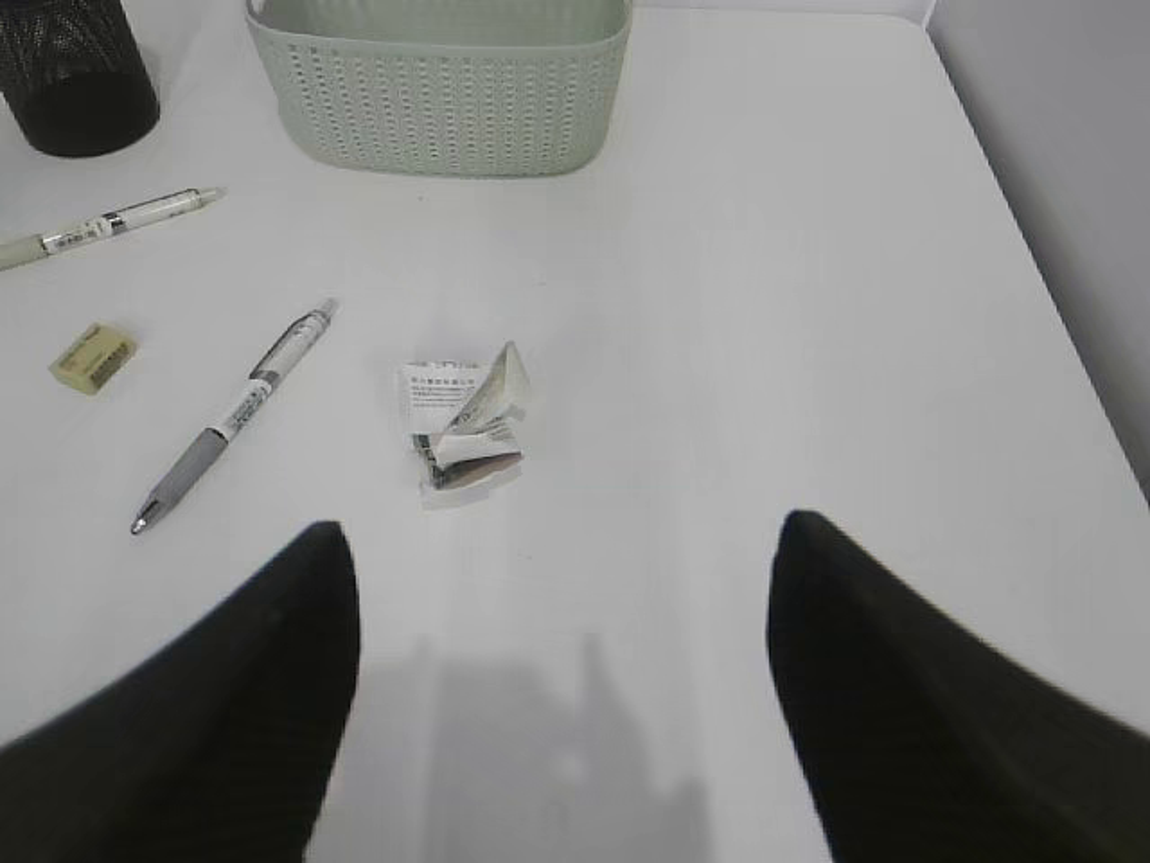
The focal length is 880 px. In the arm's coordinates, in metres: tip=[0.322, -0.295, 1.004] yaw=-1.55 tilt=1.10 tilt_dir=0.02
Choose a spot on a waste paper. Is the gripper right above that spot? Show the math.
Waste paper: at (466, 425)
Going straight down, the gripper lands: below the picture
Gap right in the picture ≈ -0.041 m
Gap up in the picture ≈ 0.180 m
Picture right, in the arm's axes = (cos(yaw), sin(yaw)) = (cos(-1.55), sin(-1.55)) = (0.021, -1.000)
Picture up, in the arm's axes = (-sin(yaw), cos(yaw)) = (1.000, 0.021)
Move = gap right · picture right + gap up · picture up = -0.041 · (0.021, -1.000) + 0.180 · (1.000, 0.021) = (0.179, 0.045) m
Target = tip + move = (0.322, -0.295) + (0.179, 0.045) = (0.501, -0.250) m
Length of the move = √(0.179² + 0.045²) = 0.185 m
Lined up (within 0.02 m)? 0.185 ≥ 0.02, so no
